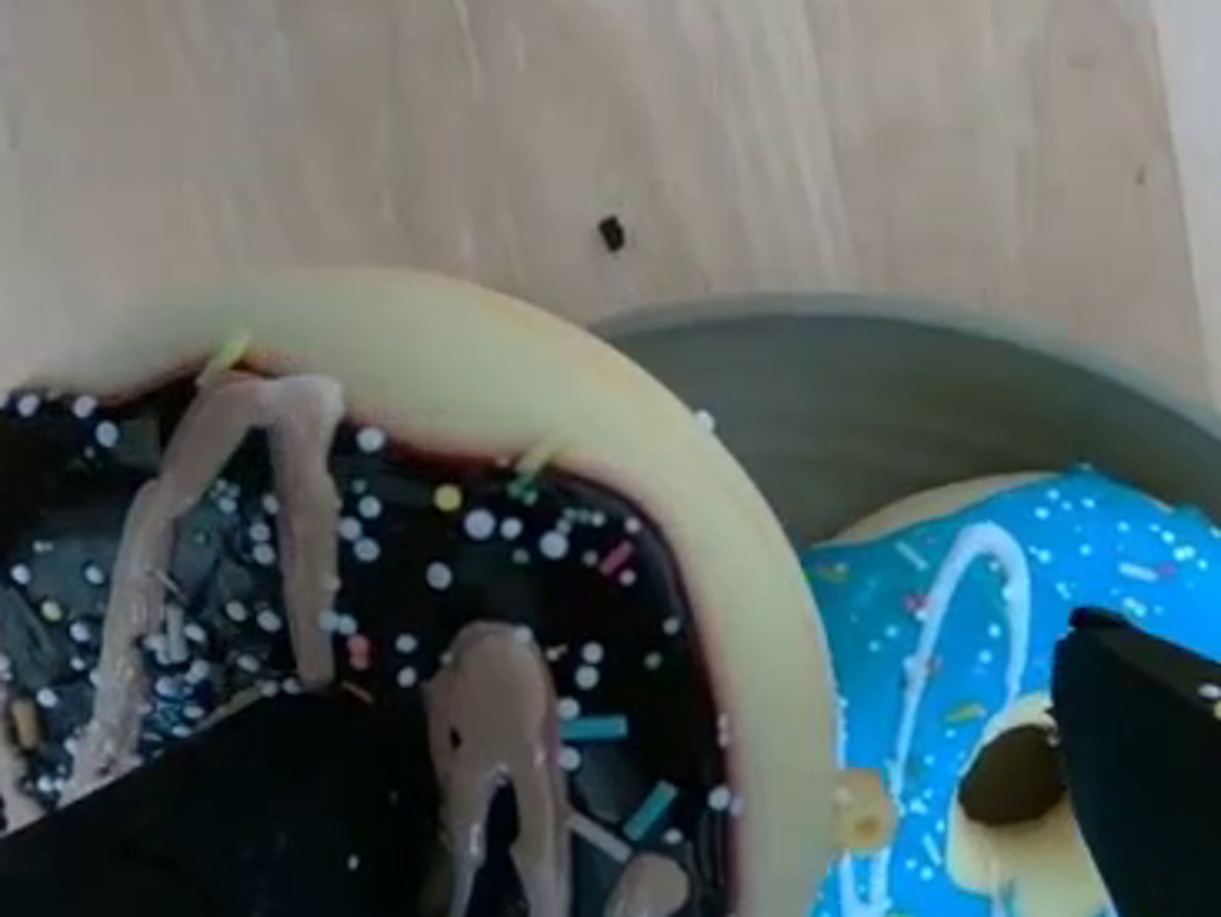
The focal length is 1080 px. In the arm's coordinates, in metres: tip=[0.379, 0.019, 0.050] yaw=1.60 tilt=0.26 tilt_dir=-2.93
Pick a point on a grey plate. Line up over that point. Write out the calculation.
Grey plate: at (875, 395)
Spot straight below the gripper: (751, 647)
Gap right in the picture ≈ 0.018 m
Gap up in the picture ≈ 0.024 m
Picture right, in the arm's axes = (cos(yaw), sin(yaw)) = (cos(1.60), sin(1.60)) = (-0.029, 1.000)
Picture up, in the arm's axes = (-sin(yaw), cos(yaw)) = (-1.000, -0.029)
Move = gap right × picture right + gap up × picture up = 0.018 × (-0.029, 1.000) + 0.024 × (-1.000, -0.029) = (-0.025, 0.017) m
Target = tip + move = (0.379, 0.019) + (-0.025, 0.017) = (0.354, 0.036) m
Length of the move = √((-0.025)² + 0.017²) = 0.030 m
Lined up before the move (within 0.02 m)? 0.030 ≥ 0.02, so no
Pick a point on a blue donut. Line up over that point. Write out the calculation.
Blue donut: at (925, 598)
Spot straight below the gripper: (751, 647)
Gap right in the picture ≈ 0.021 m
Gap up in the picture ≈ 0.001 m
Picture right, in the arm's axes = (cos(yaw), sin(yaw)) = (cos(1.60), sin(1.60)) = (-0.029, 1.000)
Picture up, in the arm's axes = (-sin(yaw), cos(yaw)) = (-1.000, -0.029)
Move = gap right × picture right + gap up × picture up = 0.021 × (-0.029, 1.000) + 0.001 × (-1.000, -0.029) = (-0.002, 0.021) m
Target = tip + move = (0.379, 0.019) + (-0.002, 0.021) = (0.377, 0.040) m
Length of the move = √((-0.002)² + 0.021²) = 0.021 m
Lined up before the move (within 0.02 m)? 0.021 ≥ 0.02, so no
